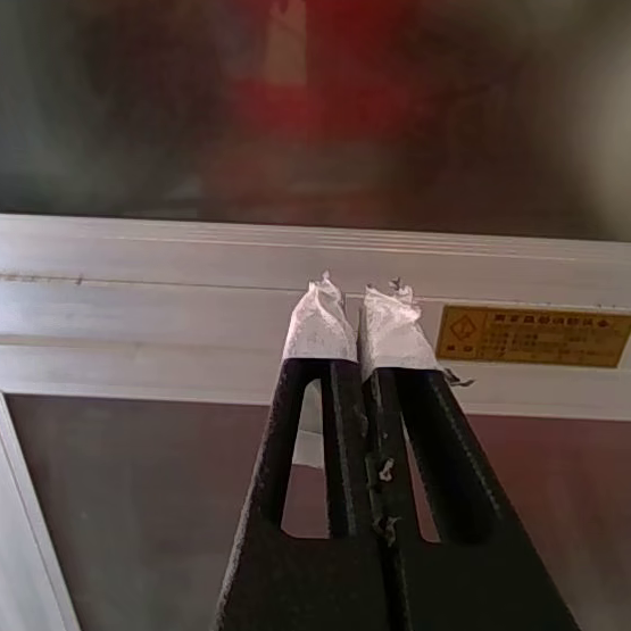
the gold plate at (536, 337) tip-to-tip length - 10 centimeters
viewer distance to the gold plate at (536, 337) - 39 centimeters
